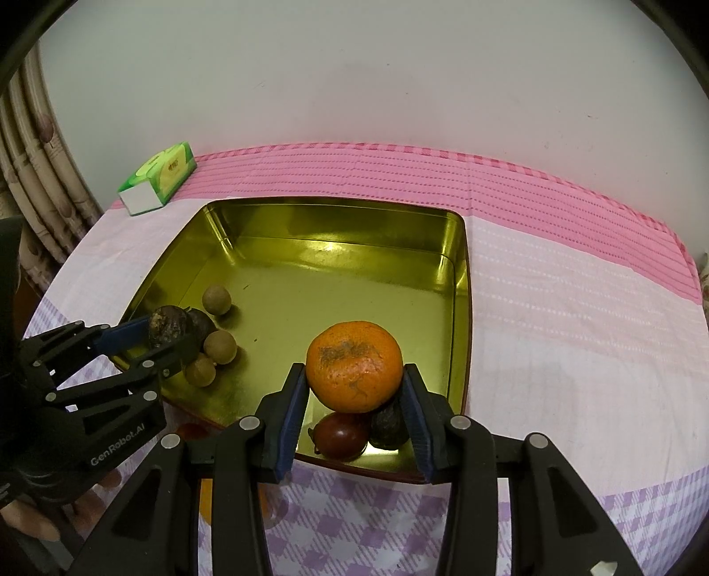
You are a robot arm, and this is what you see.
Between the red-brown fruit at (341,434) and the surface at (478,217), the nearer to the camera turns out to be the red-brown fruit at (341,434).
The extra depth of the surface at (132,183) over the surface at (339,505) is 18.3 centimeters.
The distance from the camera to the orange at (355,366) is 10.2 centimeters.
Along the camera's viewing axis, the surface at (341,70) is 28.3 centimeters out.
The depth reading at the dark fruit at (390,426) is 12.0 centimeters.
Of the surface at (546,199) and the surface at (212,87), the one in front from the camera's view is the surface at (546,199).
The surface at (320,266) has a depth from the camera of 23.0 centimeters.
